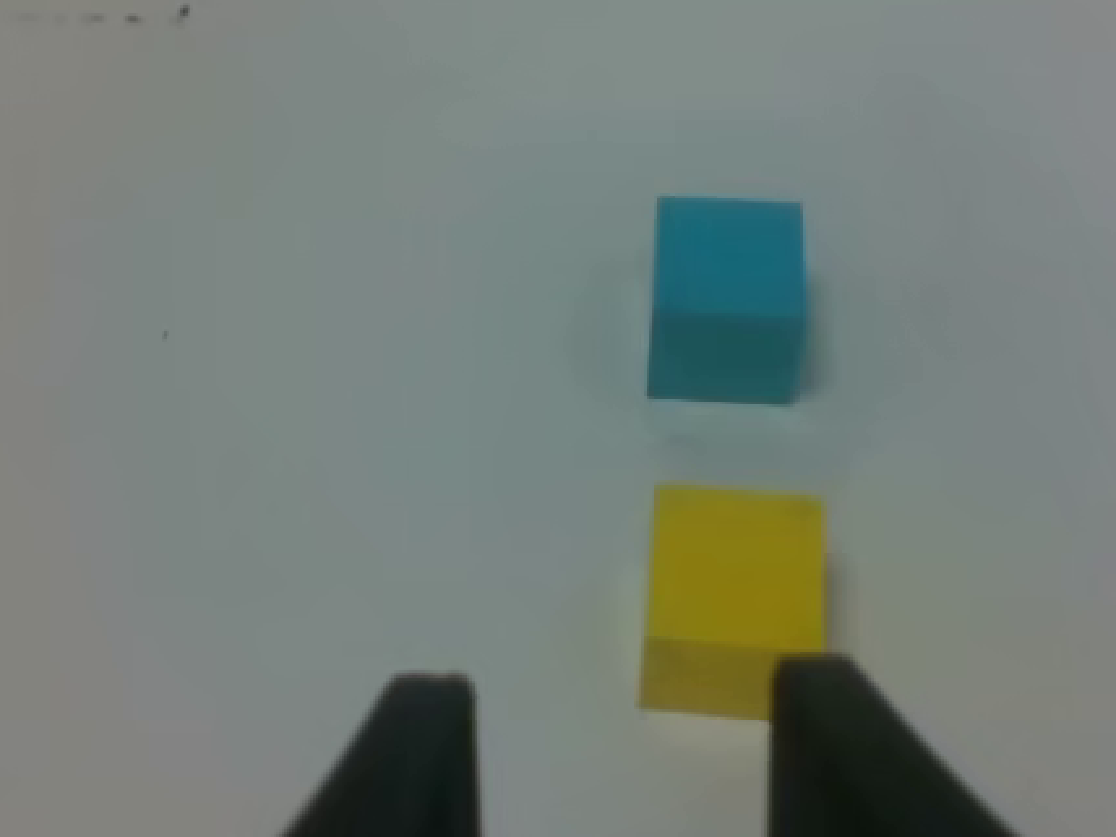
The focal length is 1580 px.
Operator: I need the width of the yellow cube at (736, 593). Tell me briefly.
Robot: Close to 39 millimeters.
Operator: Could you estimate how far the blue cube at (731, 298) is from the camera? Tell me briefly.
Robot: I'd estimate 403 millimeters.
